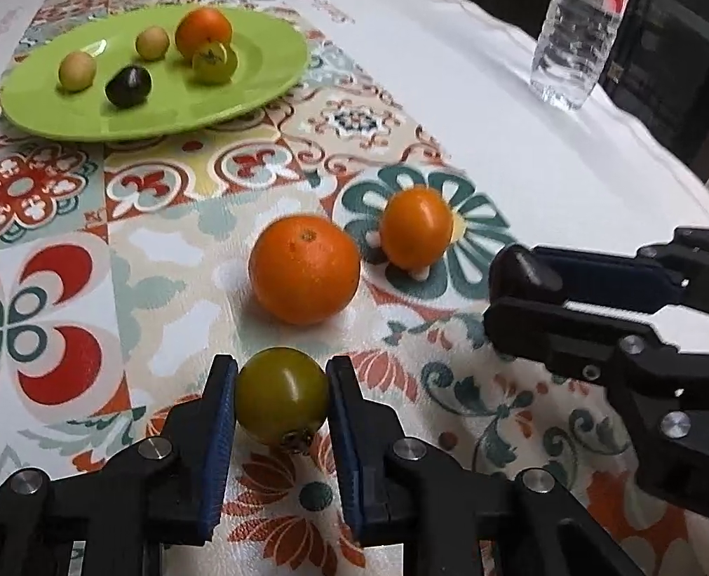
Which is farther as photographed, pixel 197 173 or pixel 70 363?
pixel 197 173

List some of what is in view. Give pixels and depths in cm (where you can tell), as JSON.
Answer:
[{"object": "small green tomato", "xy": [283, 394], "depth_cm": 10.7}, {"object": "water bottle", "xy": [585, 7]}, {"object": "smaller orange", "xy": [416, 228], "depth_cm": 16.4}, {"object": "green plate", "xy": [259, 98], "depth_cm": 21.0}]

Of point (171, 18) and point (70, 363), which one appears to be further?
point (171, 18)

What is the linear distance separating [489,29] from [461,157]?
0.33 metres

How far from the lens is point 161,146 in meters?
0.20

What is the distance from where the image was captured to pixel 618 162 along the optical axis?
0.30m

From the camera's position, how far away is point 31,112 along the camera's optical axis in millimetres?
184

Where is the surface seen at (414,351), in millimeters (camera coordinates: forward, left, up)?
(160, -23, -24)

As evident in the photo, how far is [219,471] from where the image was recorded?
8.2 cm

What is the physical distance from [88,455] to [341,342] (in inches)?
3.82

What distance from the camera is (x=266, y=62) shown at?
255mm

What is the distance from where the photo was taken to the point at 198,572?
0.328ft

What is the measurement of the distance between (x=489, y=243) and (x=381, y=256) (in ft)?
0.19

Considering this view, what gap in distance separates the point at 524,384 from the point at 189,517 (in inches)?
5.29

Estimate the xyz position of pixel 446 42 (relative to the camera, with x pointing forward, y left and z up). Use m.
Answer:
(0.374, -0.101, 0.239)

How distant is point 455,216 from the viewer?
0.686 feet

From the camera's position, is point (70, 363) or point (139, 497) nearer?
point (139, 497)

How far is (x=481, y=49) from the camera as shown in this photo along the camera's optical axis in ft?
1.26
